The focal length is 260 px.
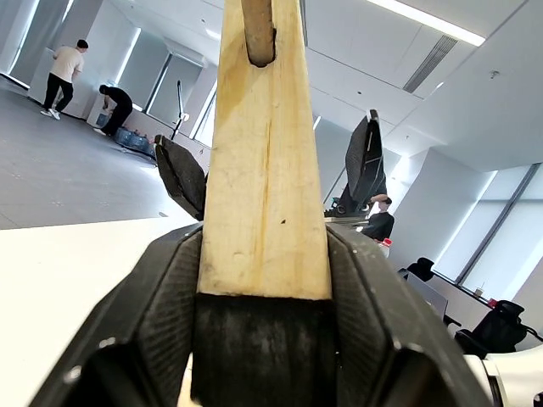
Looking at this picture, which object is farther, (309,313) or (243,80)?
(243,80)

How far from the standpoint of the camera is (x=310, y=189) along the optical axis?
82mm

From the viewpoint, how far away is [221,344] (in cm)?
6.9

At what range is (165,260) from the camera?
64 millimetres

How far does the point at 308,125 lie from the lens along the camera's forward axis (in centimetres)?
9.6

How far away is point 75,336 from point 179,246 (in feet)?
0.096

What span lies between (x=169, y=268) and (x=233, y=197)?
0.098 feet

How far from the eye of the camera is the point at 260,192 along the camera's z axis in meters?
0.081

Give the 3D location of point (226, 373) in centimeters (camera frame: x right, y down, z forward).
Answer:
(-1.2, 4.2, 6.8)

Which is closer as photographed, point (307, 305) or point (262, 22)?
point (307, 305)

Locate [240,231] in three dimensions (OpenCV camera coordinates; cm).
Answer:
(-0.9, 0.5, 7.7)

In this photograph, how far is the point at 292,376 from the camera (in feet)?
0.222

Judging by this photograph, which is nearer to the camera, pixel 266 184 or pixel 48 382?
pixel 48 382

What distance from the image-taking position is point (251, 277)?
71mm

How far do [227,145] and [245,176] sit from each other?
1.5 cm

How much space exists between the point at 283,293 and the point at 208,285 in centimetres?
2.1

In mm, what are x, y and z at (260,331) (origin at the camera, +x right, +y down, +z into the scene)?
(-3, 31, 69)

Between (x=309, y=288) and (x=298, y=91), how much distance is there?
7.3 cm

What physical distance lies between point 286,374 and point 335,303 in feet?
0.073

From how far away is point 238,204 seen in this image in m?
0.080

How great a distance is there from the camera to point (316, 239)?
75mm
